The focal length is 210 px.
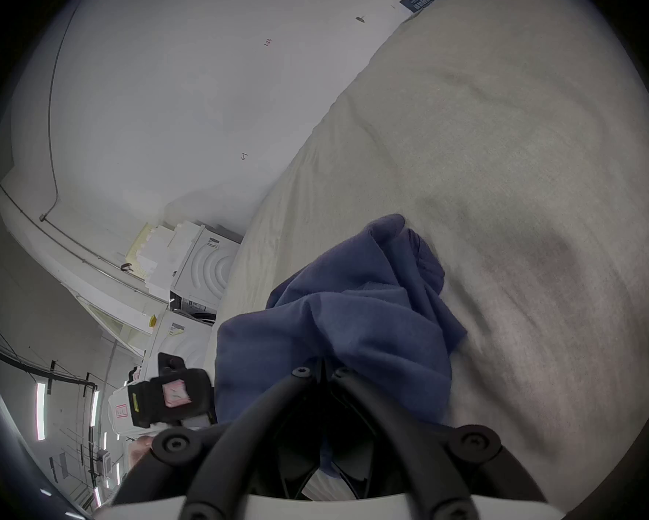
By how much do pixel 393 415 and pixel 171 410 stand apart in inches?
5.98

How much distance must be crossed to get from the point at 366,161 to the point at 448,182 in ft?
0.416

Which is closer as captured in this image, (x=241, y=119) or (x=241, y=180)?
(x=241, y=119)

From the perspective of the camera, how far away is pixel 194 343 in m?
0.932

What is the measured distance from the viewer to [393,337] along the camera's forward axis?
0.292ft

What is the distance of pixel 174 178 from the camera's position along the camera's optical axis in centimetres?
117.1

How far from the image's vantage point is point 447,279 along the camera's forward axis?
93 millimetres

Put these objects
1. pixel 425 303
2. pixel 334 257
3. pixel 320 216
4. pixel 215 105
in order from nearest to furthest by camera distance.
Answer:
pixel 425 303 → pixel 334 257 → pixel 320 216 → pixel 215 105

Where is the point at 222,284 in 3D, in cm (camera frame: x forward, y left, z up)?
(122.8, 65.0, -15.3)

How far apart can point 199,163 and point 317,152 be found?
1093 millimetres

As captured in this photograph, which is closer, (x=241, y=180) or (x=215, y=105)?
(x=215, y=105)

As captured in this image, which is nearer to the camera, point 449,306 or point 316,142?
point 449,306

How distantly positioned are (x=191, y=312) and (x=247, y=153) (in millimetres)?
1022

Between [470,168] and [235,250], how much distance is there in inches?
60.22

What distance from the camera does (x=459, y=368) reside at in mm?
71

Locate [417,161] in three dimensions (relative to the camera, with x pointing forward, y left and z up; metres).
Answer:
(0.143, -0.073, 0.078)

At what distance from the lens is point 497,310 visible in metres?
0.065

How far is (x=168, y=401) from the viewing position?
100 mm

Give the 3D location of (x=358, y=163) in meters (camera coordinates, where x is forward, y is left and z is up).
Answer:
(0.231, -0.040, 0.115)

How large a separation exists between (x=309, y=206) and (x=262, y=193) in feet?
3.643

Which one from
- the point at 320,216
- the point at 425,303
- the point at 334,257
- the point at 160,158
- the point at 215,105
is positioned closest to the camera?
the point at 425,303

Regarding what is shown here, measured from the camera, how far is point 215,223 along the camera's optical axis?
1.517 metres

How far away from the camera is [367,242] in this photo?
0.386ft
